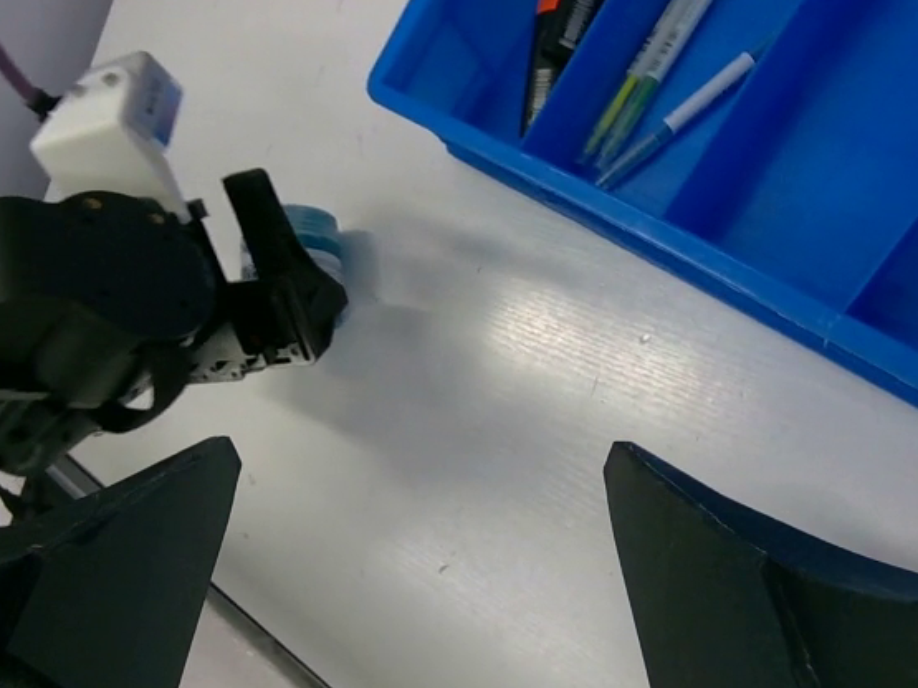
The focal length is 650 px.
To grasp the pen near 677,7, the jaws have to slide right.
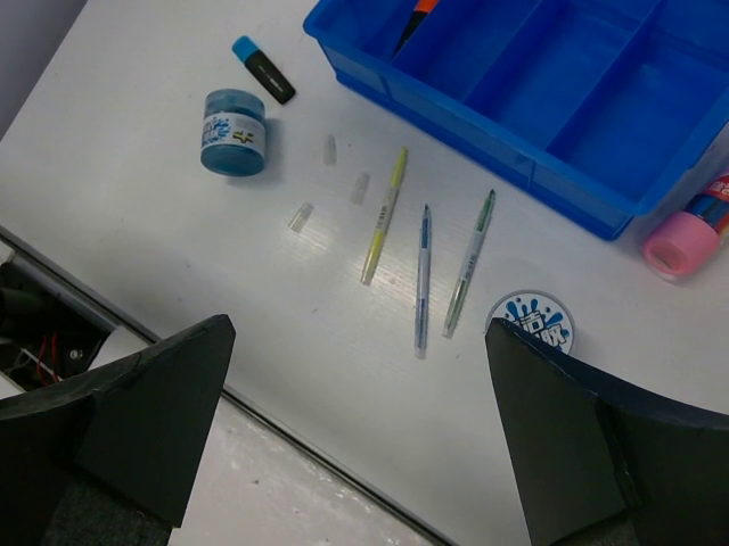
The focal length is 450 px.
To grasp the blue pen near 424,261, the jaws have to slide right.
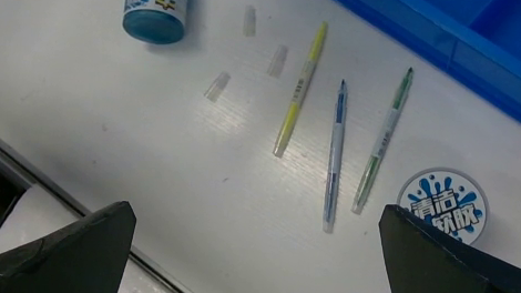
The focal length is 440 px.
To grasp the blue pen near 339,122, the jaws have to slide right.
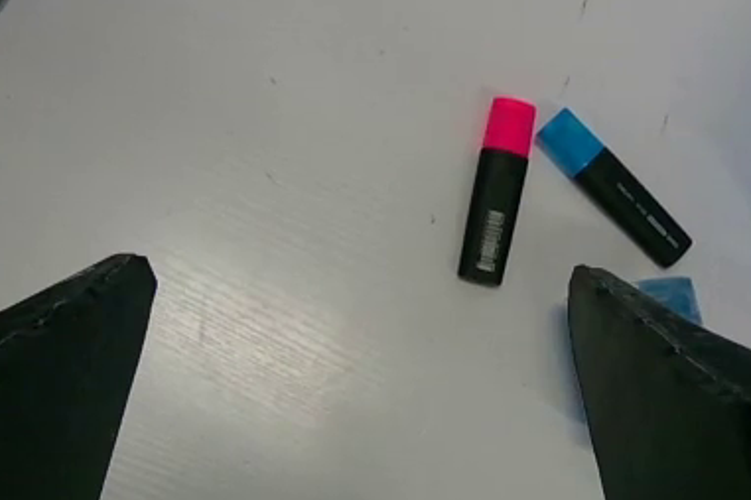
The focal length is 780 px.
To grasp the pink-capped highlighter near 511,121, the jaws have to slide right.
